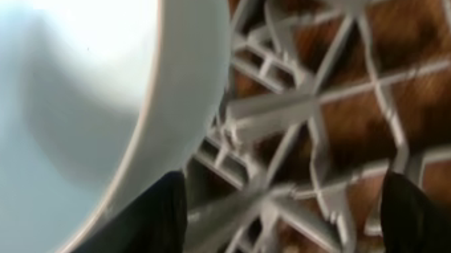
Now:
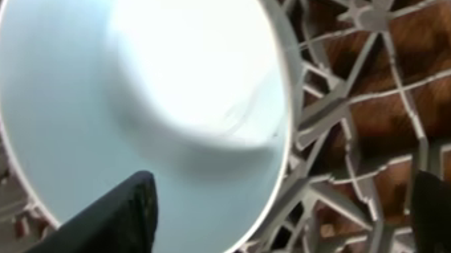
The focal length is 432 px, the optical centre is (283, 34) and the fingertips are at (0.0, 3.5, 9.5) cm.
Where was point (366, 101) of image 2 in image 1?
[340, 101]
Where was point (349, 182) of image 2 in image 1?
[313, 194]
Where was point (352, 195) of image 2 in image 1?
[318, 211]
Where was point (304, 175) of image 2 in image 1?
[264, 187]
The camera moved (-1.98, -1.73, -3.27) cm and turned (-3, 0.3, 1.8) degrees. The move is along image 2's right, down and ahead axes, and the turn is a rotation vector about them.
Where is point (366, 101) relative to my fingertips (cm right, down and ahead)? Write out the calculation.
Match in image 1: (340, 101)
Lens distortion: small
Without the rotation = (340, 101) rotated by (3, -0.3, -1.8) degrees = (339, 76)
Shift in x = 339 - 366 = -27 px
Pixels from centre = 339 - 283 = 56 px
Depth = (focal length * move right - pixels from centre * move ahead) / shift = (432 * (-1.98) - 56 * (-3.27)) / (-27) = (-855.36 - (-183.12)) / (-27) = -672.24 / (-27) = 24.9 cm
Right of the camera = (x - centre x) * depth / focal length = (366 - 283) * 24.9 / 432 = 4.8 cm
Down from the camera = (y - centre y) * depth / focal length = (101 - 34) * 24.9 / 432 = 3.9 cm
Offset = (right, down, depth) - fingertips = (4.8, 3.9, 24.9) - (0.0, 3.5, 9.5) = (4.8, 0.4, 15.4) cm
Between the fingers? no
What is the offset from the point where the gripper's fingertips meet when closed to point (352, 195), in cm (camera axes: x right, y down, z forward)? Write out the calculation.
Match in image 1: (318, 211)
Lens distortion: small
Without the rotation = (318, 211) rotated by (3, -0.3, -1.8) degrees = (320, 184)
Shift in x = 320 - 352 = -32 px
Pixels from centre = 320 - 283 = 37 px
Depth = (focal length * move right - pixels from centre * move ahead) / shift = (432 * (-1.98) - 37 * (-3.27)) / (-32) = (-855.36 - (-120.99)) / (-32) = -734.37 / (-32) = 22.9 cm
Right of the camera = (x - centre x) * depth / focal length = (352 - 283) * 22.9 / 432 = 3.7 cm
Down from the camera = (y - centre y) * depth / focal length = (195 - 34) * 22.9 / 432 = 8.5 cm
Offset = (right, down, depth) - fingertips = (3.7, 8.5, 22.9) - (0.0, 3.5, 9.5) = (3.7, 5.0, 13.4) cm
Between the fingers? no
